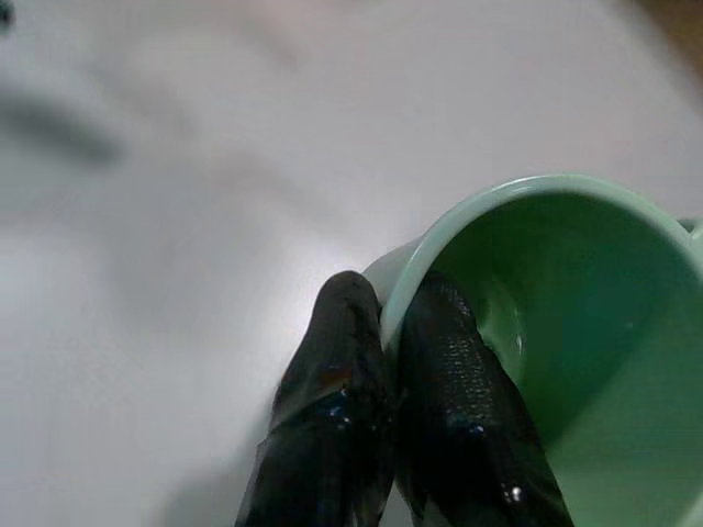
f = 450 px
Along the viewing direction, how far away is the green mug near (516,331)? 15.5 centimeters
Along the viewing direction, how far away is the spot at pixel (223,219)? 21.2 centimeters
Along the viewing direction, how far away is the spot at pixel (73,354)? 16.9 centimeters
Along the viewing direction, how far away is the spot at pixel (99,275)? 18.4 centimeters
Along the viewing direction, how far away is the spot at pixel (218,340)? 18.6 centimeters
